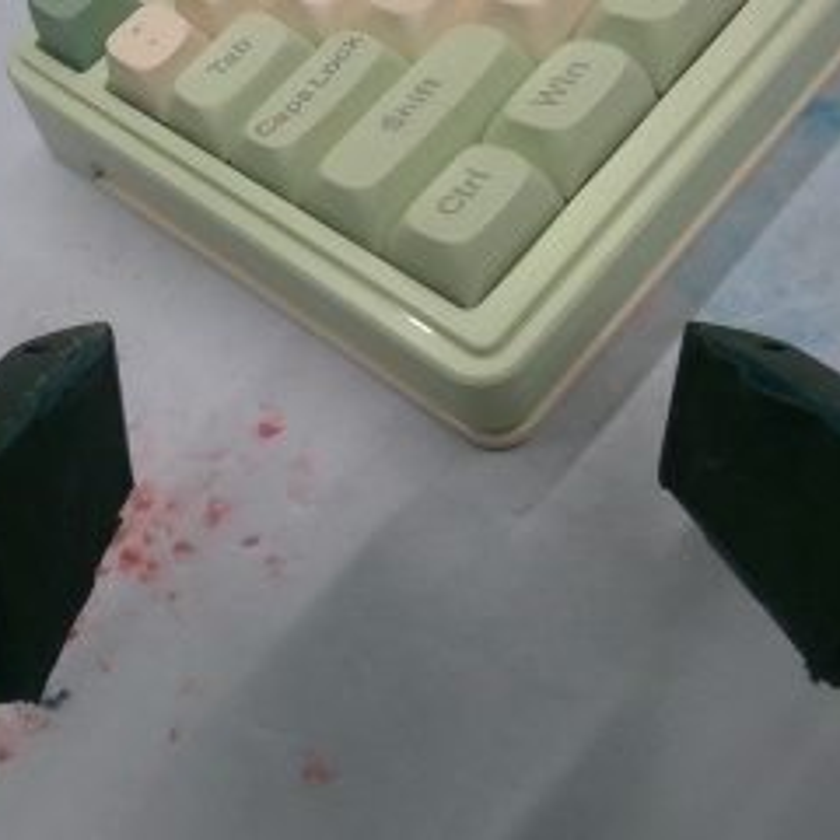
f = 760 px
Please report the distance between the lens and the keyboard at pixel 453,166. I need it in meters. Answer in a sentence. The range from the camera to the keyboard at pixel 453,166 is 0.115 m.
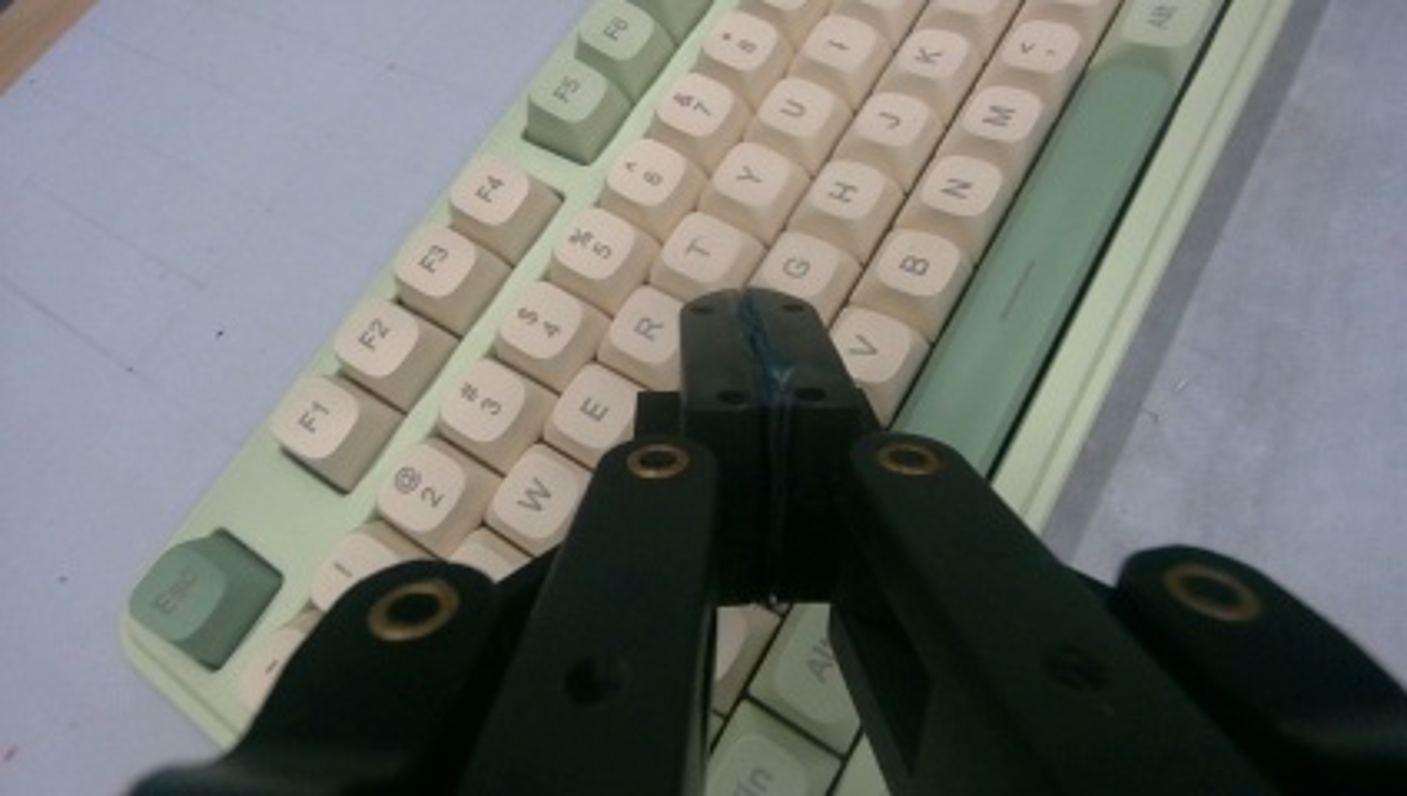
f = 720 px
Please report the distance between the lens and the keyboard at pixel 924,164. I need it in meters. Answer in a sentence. The range from the camera to the keyboard at pixel 924,164 is 0.146 m.
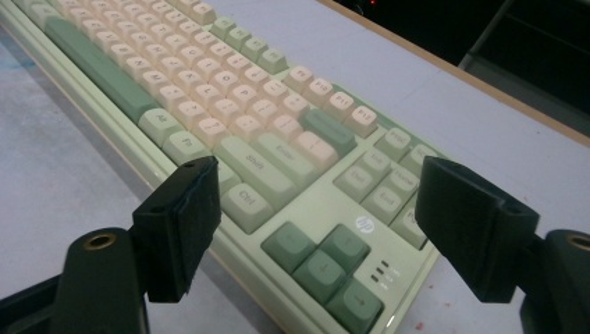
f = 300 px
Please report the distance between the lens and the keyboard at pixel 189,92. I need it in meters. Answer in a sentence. The range from the camera to the keyboard at pixel 189,92 is 0.195 m.
